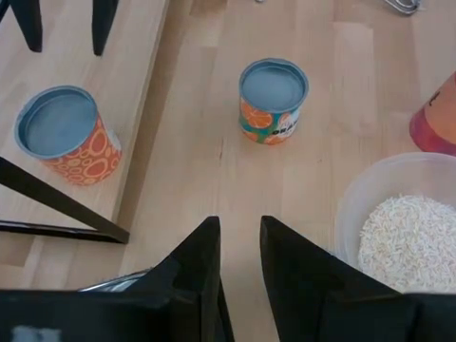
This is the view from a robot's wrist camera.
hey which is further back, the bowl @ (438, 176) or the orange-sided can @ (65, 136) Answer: The bowl
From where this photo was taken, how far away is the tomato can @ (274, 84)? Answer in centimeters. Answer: 29.4 centimeters
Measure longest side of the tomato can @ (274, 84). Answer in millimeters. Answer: 83 millimeters
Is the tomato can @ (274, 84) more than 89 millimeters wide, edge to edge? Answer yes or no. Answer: No
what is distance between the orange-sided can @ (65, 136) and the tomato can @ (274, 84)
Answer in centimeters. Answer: 19.1 centimeters
